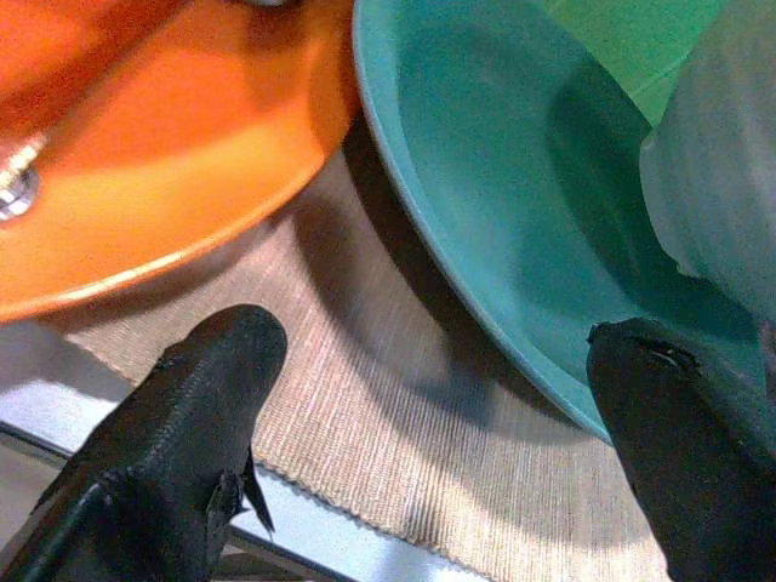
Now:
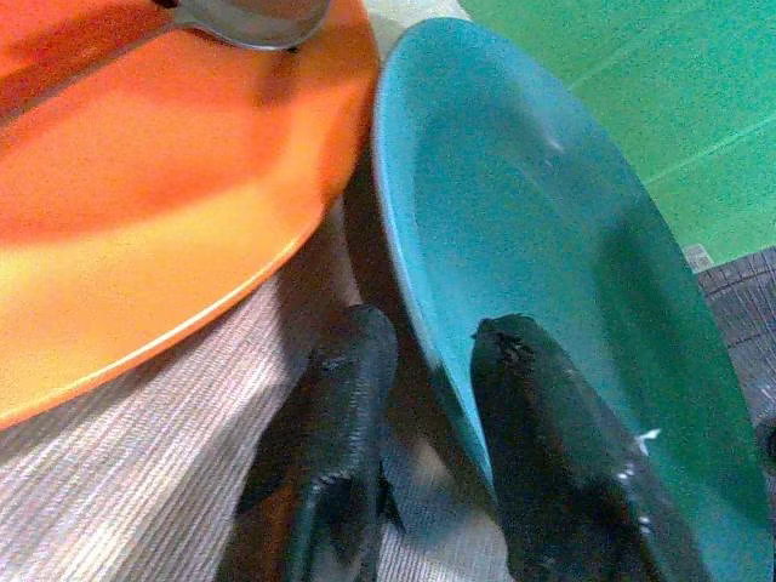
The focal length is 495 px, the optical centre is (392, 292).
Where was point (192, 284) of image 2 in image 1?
[231, 185]
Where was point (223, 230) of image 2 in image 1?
[248, 146]
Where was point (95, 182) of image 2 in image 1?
[145, 116]
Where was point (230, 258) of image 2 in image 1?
[258, 165]
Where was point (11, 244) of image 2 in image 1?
[97, 162]
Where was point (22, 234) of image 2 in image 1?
[102, 156]
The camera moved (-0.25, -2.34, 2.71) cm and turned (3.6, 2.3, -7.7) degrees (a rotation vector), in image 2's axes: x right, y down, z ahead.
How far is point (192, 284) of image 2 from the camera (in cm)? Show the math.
Match in image 1: (231, 185)
Lens distortion: small
Corrected for the turn = (231, 185) rotated by (-3.6, -2.3, 7.7) degrees = (225, 194)
Parallax in y = 194 - 284 = -90 px
Pixels from centre = 194 - 292 = -98 px
Depth = (focal length * move down - pixels from centre * move ahead) / parallax = (495 * (-2.34) - (-98) * 2.71) / (-90) = (-1158.3 - (-265.58)) / (-90) = -892.72 / (-90) = 9.9 cm
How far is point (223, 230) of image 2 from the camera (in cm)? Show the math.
Match in image 1: (248, 146)
Lens distortion: small
Corrected for the turn = (248, 146) rotated by (-3.6, -2.3, 7.7) degrees = (248, 159)
Parallax in y = 159 - 230 = -71 px
Pixels from centre = 159 - 292 = -133 px
Depth = (focal length * move down - pixels from centre * move ahead) / parallax = (495 * (-2.34) - (-133) * 2.71) / (-71) = (-1158.3 - (-360.43)) / (-71) = -797.87 / (-71) = 11.2 cm
